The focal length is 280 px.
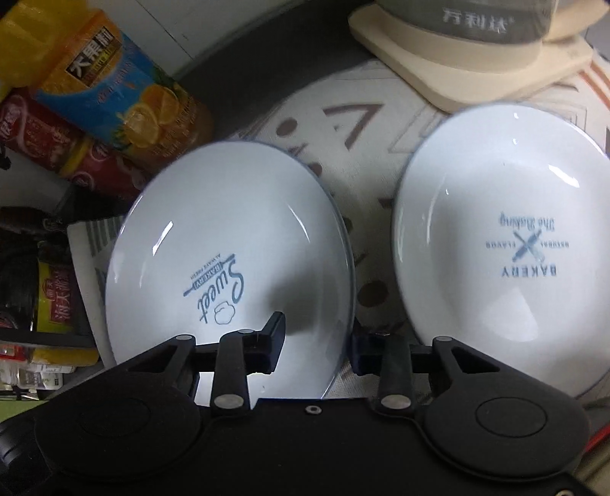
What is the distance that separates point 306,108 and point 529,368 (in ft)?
0.788

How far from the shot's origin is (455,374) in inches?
2.53

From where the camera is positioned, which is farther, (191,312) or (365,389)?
(191,312)

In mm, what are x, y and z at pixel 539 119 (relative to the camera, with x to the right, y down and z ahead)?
(143, -83, 122)

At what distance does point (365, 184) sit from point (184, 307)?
0.531 ft

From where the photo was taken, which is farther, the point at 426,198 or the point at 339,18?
the point at 339,18

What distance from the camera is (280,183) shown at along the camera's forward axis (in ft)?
0.556

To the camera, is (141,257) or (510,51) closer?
(510,51)

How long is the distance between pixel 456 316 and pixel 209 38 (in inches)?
12.35

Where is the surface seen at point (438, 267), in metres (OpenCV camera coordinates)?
(0.069, 0.009, 0.145)

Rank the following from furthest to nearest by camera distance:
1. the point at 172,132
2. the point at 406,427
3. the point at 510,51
the point at 172,132 → the point at 510,51 → the point at 406,427

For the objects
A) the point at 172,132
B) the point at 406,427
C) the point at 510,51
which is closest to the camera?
the point at 406,427

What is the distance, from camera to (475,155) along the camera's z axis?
14.3 cm

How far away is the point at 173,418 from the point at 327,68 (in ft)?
0.833

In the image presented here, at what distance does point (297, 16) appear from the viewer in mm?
206

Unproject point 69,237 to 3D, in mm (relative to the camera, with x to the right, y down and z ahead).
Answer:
(-215, -12, 183)

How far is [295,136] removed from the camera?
0.203m

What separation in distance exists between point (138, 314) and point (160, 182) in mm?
107

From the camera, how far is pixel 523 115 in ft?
0.414

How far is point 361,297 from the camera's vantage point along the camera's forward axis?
16.6 centimetres

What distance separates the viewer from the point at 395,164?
175mm

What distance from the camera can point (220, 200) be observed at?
194 millimetres

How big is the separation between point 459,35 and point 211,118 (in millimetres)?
216
